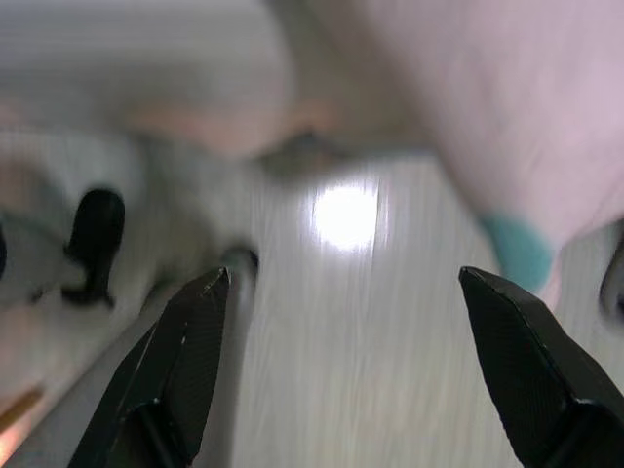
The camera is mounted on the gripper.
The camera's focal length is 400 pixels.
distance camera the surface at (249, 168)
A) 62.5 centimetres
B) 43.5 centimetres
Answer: A
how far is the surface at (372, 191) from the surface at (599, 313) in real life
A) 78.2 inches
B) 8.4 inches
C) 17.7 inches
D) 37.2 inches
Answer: C
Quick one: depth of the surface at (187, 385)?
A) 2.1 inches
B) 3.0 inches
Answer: B
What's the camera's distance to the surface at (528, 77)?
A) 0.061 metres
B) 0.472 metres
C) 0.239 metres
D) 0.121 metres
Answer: D
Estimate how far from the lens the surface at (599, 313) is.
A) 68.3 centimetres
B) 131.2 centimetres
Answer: A
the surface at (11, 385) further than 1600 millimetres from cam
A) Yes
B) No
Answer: B
